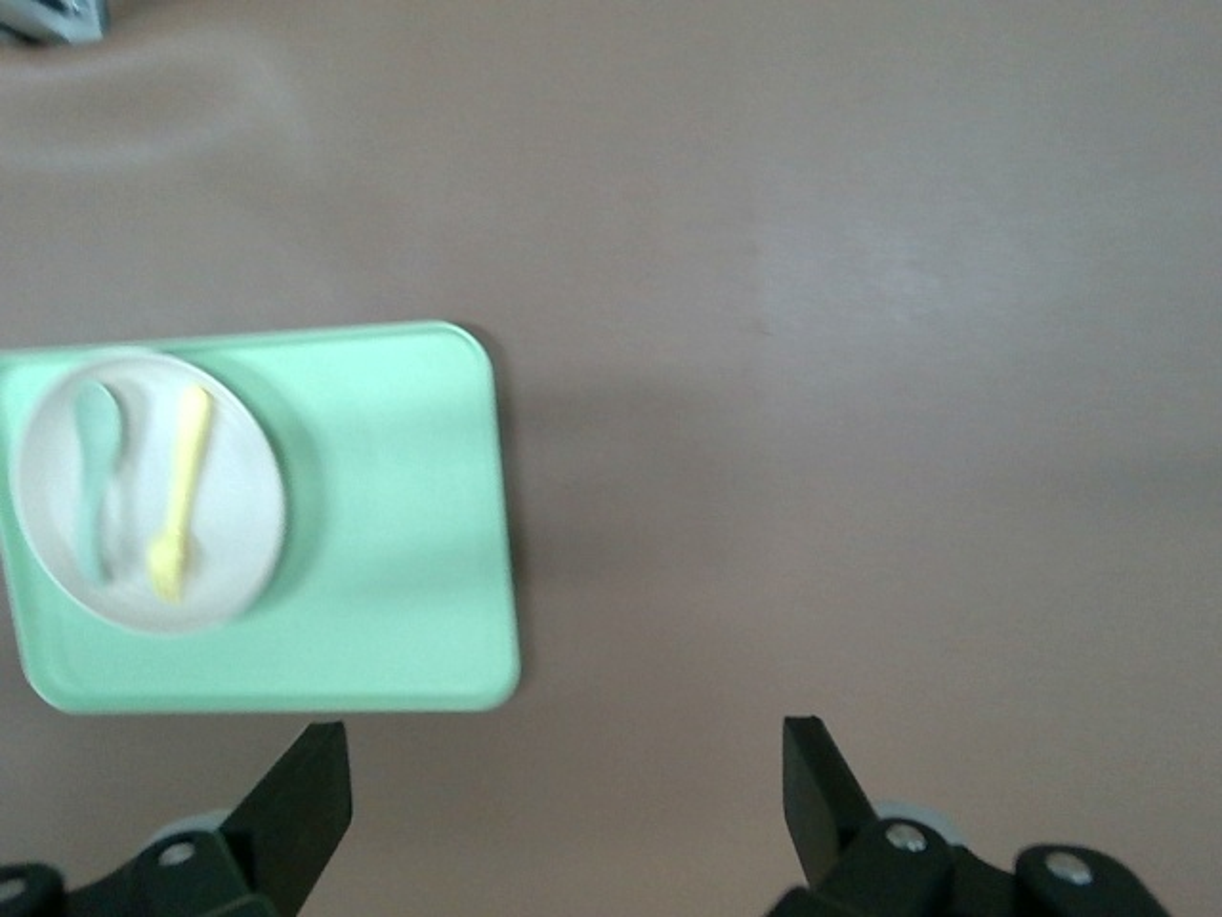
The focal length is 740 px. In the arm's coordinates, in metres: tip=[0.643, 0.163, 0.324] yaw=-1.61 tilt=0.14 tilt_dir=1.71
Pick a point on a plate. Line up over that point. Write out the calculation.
Plate: pixel (245, 501)
Going straight down, the gripper lands at: (664, 483)
Offset right in the picture: about -0.291 m
Offset up in the picture: about -0.015 m
Picture right, in the arm's axes = (cos(yaw), sin(yaw)) = (cos(-1.61), sin(-1.61)) = (-0.039, -0.999)
Picture up, in the arm's axes = (-sin(yaw), cos(yaw)) = (0.999, -0.039)
Move = offset right * picture right + offset up * picture up = -0.291 * (-0.039, -0.999) + (-0.015) * (0.999, -0.039) = (-0.004, 0.291) m
New position = tip + move = (0.643, 0.163) + (-0.004, 0.291) = (0.639, 0.454) m
Length of the move = sqrt((-0.004)^2 + 0.291^2) = 0.291 m
Lined up to begin with (within 0.02 m)? 0.291 >= 0.02, so no
